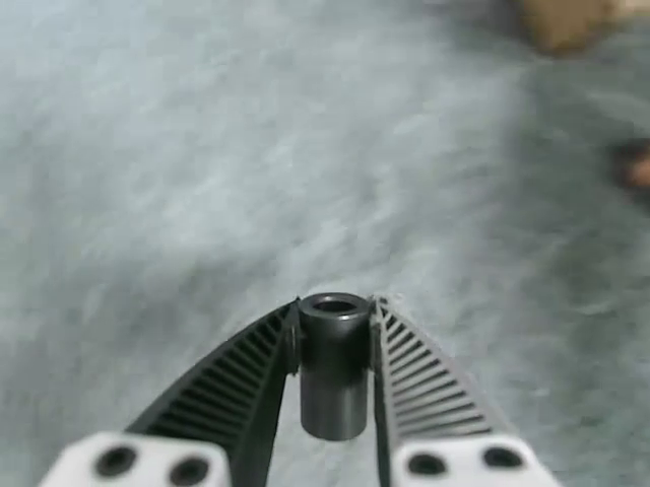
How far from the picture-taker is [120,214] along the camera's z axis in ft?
0.789

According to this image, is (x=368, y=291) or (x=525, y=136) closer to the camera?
(x=525, y=136)

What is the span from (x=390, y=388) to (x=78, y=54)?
0.236 metres

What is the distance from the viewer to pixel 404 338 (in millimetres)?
112

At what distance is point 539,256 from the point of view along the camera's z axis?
201mm

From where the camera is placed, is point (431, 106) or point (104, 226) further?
point (104, 226)

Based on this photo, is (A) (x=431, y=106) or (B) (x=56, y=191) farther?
(B) (x=56, y=191)

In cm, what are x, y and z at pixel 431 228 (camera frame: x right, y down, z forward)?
(4.9, -0.7, 20.9)

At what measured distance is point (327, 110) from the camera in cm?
21.3

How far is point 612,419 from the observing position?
0.667 feet

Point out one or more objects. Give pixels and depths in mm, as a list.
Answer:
- sleeve (333,377): 126 mm

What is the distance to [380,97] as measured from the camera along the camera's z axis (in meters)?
0.207

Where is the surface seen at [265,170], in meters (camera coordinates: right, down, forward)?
(-0.029, -0.035, 0.222)

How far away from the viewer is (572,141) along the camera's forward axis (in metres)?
0.193

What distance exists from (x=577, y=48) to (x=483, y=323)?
4.81 inches

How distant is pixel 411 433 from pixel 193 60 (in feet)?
0.670

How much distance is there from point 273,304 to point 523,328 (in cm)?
11.7

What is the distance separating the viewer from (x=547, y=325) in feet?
0.669
